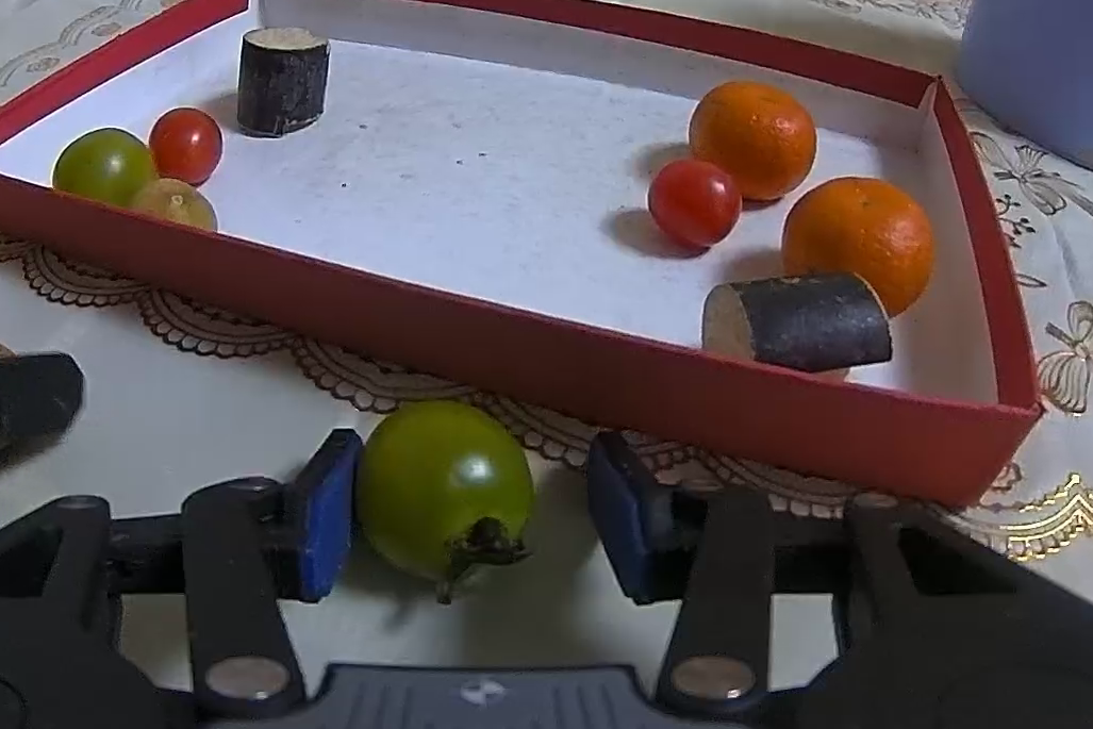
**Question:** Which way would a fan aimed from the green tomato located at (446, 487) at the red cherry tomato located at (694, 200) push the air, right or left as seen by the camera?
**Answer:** right

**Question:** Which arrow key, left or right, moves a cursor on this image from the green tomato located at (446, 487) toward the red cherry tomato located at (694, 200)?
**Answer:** right

